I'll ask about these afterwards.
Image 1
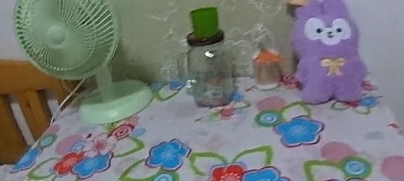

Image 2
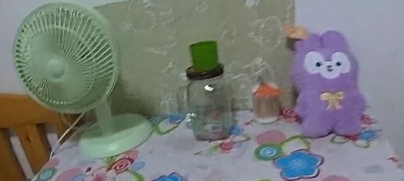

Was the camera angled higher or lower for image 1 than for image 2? Lower
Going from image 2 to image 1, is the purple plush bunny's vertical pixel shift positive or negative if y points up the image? Positive
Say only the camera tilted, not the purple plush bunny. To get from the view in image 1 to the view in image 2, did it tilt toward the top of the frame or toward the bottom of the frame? Toward the top of the frame
